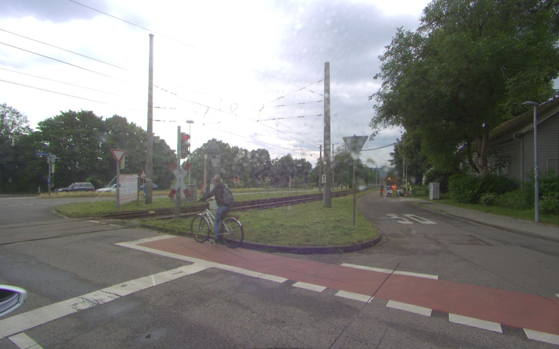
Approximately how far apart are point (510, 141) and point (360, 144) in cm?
1748

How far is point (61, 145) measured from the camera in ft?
149

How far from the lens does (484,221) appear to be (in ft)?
39.4

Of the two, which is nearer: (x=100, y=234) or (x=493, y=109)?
(x=100, y=234)

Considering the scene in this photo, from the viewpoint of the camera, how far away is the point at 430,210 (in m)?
17.8

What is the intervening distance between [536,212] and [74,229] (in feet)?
61.6

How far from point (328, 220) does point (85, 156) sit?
50.4 meters

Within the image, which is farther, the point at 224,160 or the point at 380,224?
the point at 224,160

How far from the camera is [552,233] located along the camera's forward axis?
8842mm

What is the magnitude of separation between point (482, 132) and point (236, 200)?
18618 millimetres

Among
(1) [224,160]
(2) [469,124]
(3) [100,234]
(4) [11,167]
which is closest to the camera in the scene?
(3) [100,234]

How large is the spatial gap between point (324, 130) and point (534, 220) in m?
10.9

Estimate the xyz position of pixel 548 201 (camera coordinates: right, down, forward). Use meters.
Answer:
(11.61, 0.92, 12.34)

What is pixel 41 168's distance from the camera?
1788 inches

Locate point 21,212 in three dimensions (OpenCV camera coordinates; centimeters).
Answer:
(-1240, 149, 1371)

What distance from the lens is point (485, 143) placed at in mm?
19425

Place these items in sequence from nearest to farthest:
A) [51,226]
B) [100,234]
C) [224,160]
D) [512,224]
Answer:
[100,234], [51,226], [512,224], [224,160]

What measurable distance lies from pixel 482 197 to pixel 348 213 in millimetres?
11226

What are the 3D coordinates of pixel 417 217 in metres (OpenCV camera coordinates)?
(6.85, 1.80, 14.21)

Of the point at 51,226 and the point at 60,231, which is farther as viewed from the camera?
the point at 51,226

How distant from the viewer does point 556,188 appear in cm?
1347

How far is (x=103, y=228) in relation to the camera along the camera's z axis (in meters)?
9.50

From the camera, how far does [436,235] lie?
363 inches
